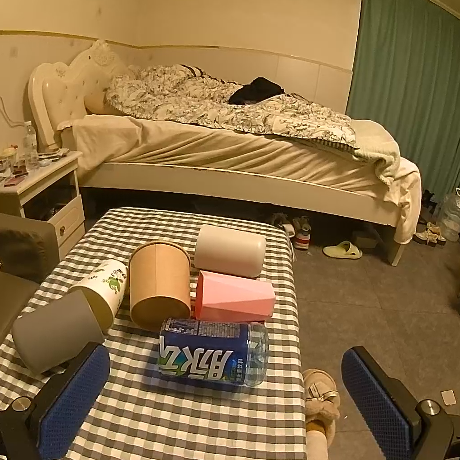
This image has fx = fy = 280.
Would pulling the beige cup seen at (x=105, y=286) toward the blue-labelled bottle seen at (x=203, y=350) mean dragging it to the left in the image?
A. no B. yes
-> A
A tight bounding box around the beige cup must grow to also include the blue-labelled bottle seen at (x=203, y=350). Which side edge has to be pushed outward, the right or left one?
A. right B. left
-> A
